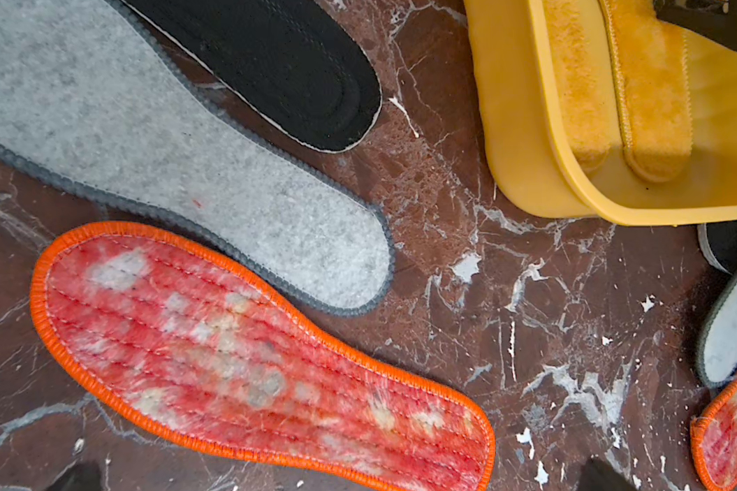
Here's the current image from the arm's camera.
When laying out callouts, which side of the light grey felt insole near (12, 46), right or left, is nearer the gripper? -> right
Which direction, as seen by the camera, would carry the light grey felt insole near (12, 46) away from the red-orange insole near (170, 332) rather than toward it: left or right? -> left
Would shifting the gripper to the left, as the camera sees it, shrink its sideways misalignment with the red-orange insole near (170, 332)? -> yes
